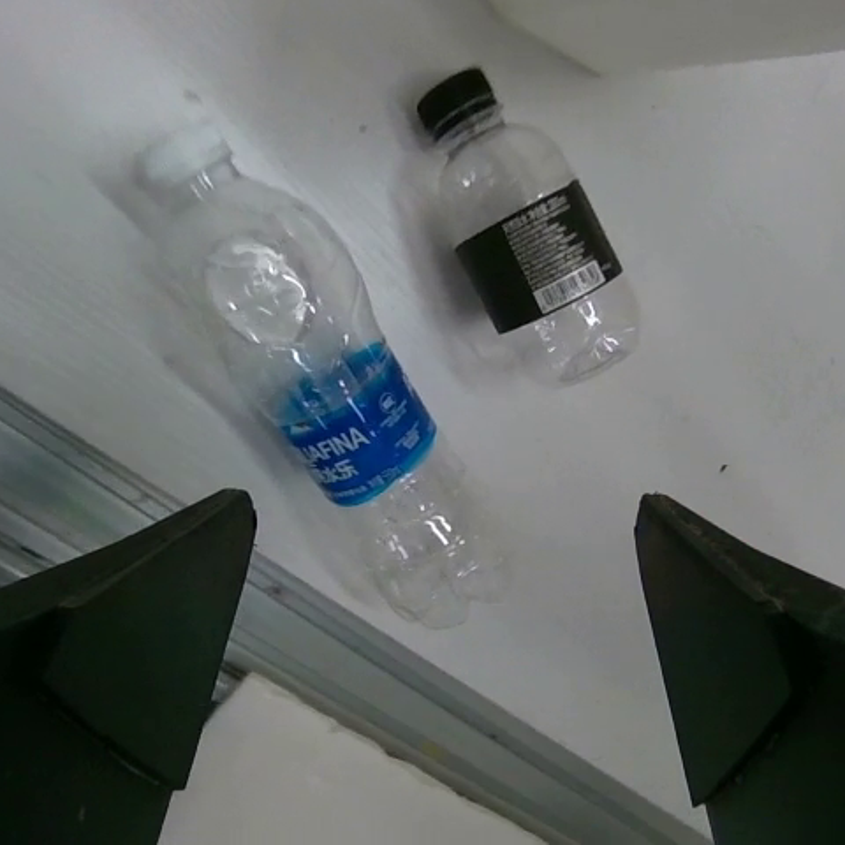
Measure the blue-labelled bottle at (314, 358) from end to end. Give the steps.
True span: about 23.0 cm
Endpoints: (187, 131), (462, 621)
Apparent span = sqrt((462 - 187)^2 + (621 - 131)^2) = 562 px
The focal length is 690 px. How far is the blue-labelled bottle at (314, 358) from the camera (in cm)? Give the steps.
Depth = focal length * true span / apparent span = 690 * 23.0 / 562 = 28.2 cm
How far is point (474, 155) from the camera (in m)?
0.281
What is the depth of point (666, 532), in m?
0.128
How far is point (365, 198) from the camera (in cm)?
29.8
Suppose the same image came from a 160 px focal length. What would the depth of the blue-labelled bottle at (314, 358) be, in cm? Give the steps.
Depth = focal length * true span / apparent span = 160 * 23.0 / 562 = 6.5 cm
